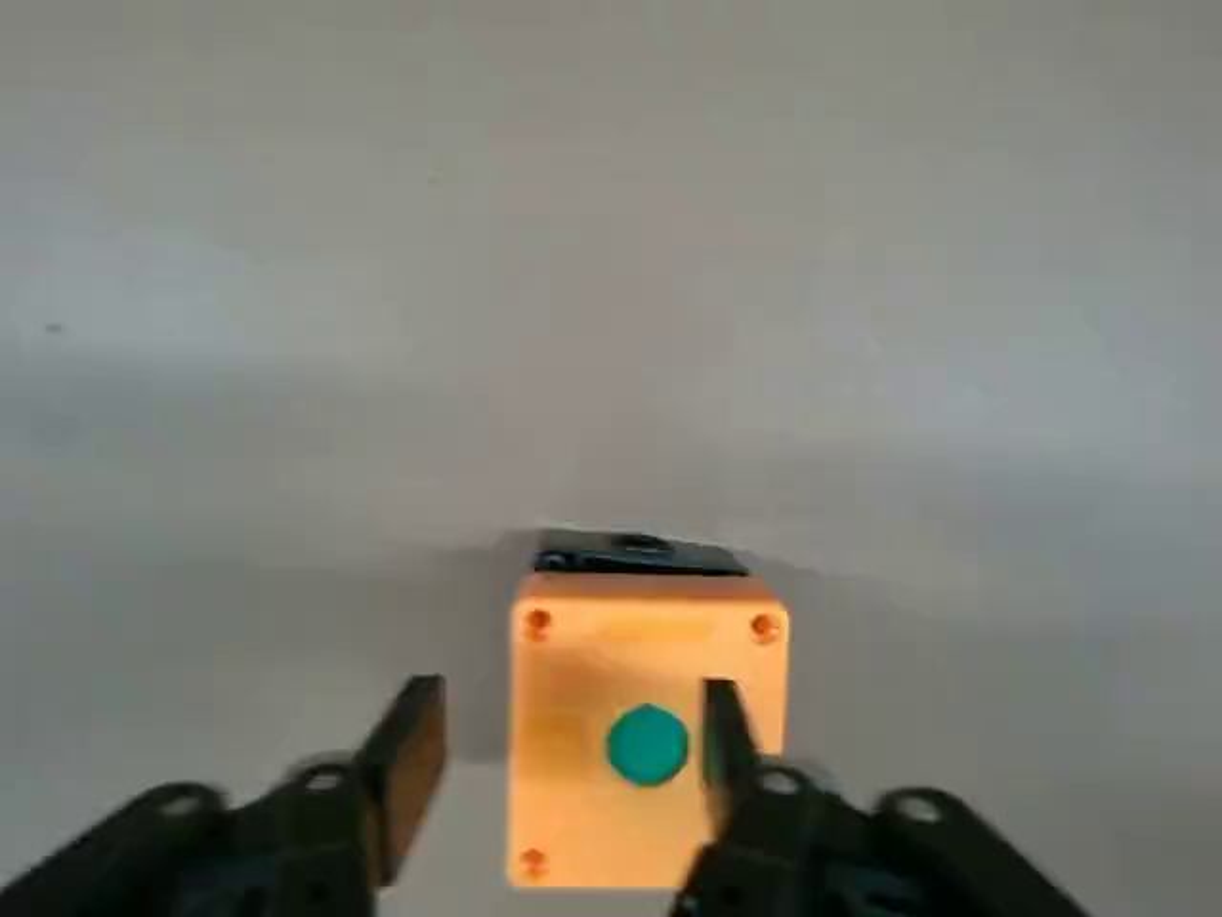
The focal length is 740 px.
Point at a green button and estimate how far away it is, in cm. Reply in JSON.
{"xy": [646, 740], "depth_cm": 18.8}
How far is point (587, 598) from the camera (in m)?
0.189
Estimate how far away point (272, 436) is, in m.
0.256
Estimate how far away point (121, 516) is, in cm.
25.6
